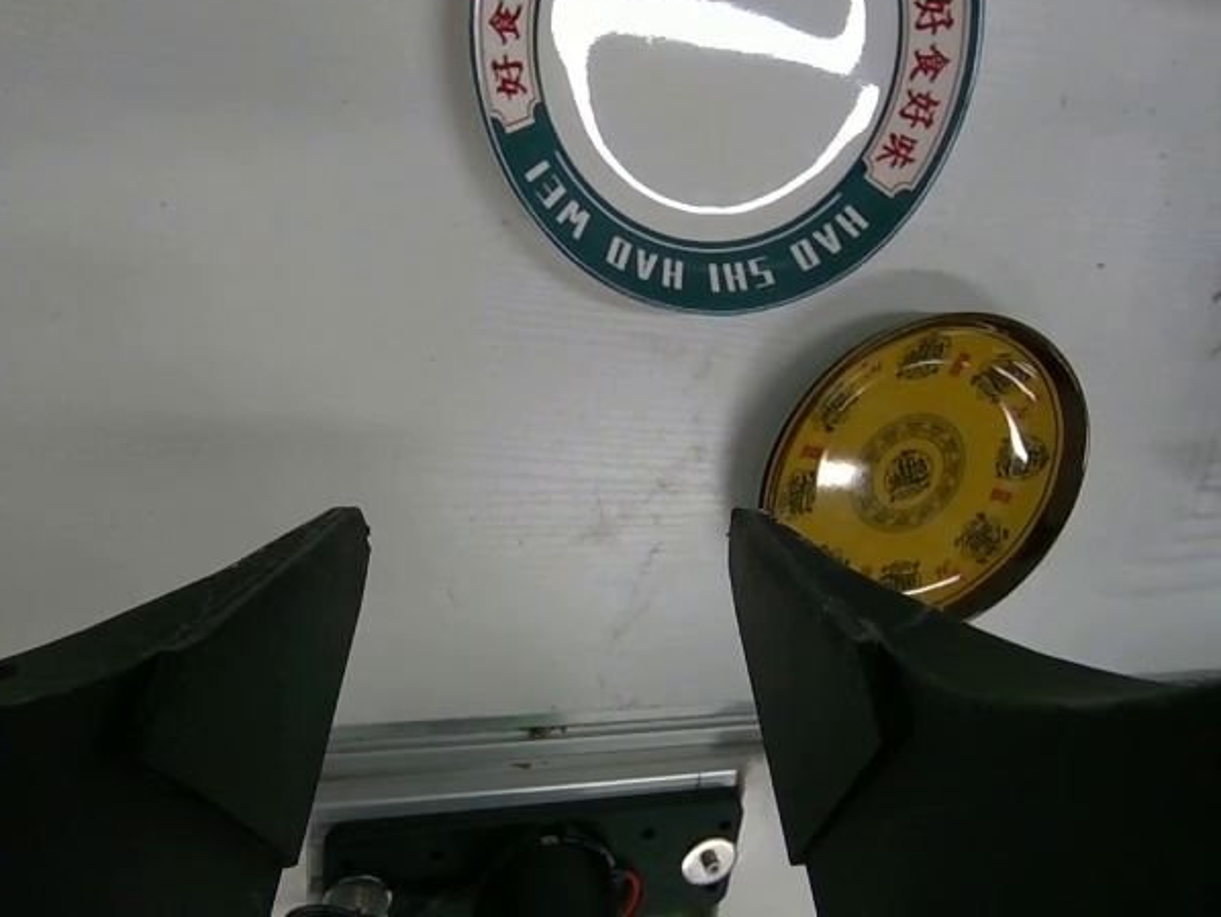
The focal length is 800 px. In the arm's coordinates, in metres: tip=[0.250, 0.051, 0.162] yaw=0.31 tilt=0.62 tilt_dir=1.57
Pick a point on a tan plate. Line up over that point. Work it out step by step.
Tan plate: at (928, 462)
Where the gripper would land: (467, 358)
Offset right in the image ≈ 0.195 m
Offset up in the image ≈ -0.054 m
Image right, in the arm's axes = (cos(yaw), sin(yaw)) = (cos(0.31), sin(0.31)) = (0.952, 0.305)
Image up, in the arm's axes = (-sin(yaw), cos(yaw)) = (-0.305, 0.952)
Move = offset right × image right + offset up × image up = 0.195 × (0.952, 0.305) + (-0.054) × (-0.305, 0.952) = (0.202, 0.008) m
Target = tip + move = (0.250, 0.051) + (0.202, 0.008) = (0.452, 0.059) m
Distance to move = √(0.202² + 0.008²) = 0.202 m
Lined up before the move (within 0.02 m)? 0.202 ≥ 0.02, so no
